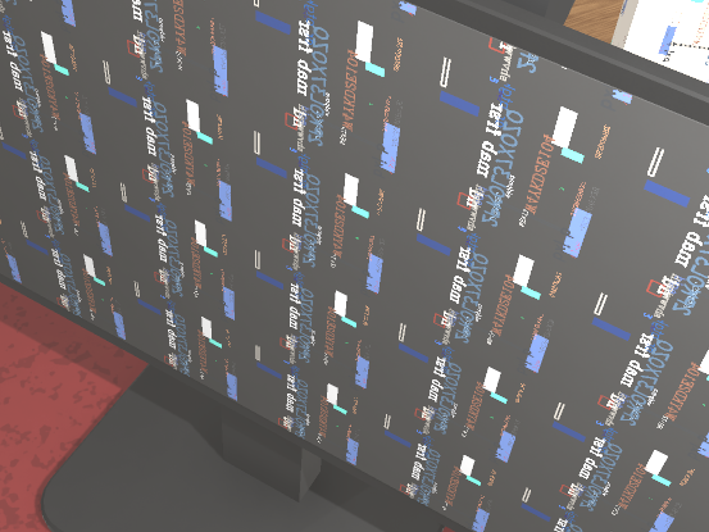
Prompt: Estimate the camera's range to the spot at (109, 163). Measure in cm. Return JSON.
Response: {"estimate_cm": 52.0}

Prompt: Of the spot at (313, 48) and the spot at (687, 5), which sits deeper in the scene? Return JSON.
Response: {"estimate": "spot at (687, 5)"}

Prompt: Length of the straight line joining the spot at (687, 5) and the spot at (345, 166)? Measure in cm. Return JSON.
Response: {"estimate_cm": 45.8}

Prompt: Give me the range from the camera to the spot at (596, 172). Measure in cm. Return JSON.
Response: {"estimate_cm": 37.0}

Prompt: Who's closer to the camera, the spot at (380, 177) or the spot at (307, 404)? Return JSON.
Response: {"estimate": "spot at (380, 177)"}

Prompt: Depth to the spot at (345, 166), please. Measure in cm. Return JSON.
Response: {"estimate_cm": 43.4}

